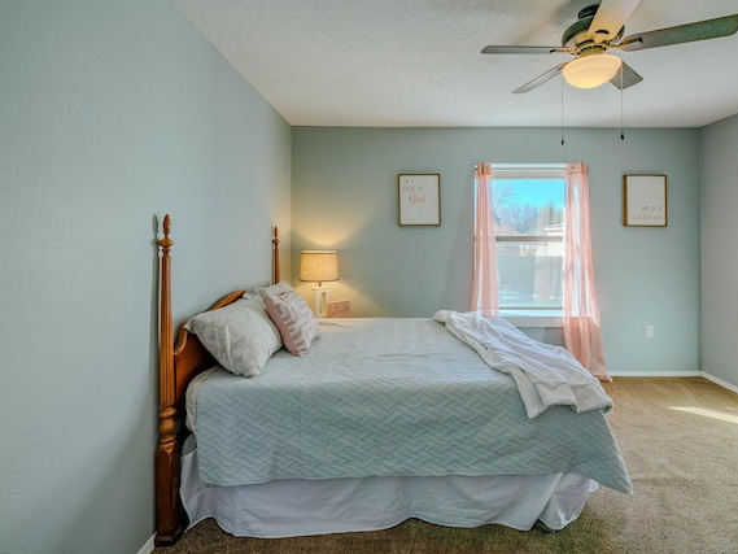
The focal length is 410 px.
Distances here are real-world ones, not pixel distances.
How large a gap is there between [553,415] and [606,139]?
130 inches

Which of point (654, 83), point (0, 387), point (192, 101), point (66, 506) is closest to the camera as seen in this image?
point (0, 387)

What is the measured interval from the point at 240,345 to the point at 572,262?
3.29 metres

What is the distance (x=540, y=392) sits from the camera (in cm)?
172

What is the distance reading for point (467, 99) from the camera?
3195mm

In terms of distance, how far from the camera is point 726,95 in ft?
10.1

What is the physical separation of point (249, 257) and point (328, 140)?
1.64m

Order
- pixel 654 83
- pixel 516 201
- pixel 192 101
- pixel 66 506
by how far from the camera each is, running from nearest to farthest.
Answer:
pixel 66 506
pixel 192 101
pixel 654 83
pixel 516 201

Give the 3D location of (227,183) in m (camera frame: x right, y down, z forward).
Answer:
(-0.88, -0.58, 2.54)

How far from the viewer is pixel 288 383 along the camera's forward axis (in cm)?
179

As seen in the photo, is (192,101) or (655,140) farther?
(655,140)

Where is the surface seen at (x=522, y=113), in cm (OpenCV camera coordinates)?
(134, -143, 352)

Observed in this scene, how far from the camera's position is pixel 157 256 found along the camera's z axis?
179 cm

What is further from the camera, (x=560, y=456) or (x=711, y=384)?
(x=711, y=384)

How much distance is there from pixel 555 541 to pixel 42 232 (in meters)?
2.25

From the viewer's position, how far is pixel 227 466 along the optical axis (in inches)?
67.5

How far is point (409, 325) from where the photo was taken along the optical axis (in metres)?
3.15

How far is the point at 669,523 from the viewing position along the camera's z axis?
186 cm

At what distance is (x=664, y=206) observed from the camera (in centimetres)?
393

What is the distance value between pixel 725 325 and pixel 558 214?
1763mm

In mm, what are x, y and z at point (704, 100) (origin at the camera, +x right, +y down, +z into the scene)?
(2668, -1401, 3187)

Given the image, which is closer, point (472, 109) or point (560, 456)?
point (560, 456)

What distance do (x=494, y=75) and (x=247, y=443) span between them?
2.70 metres
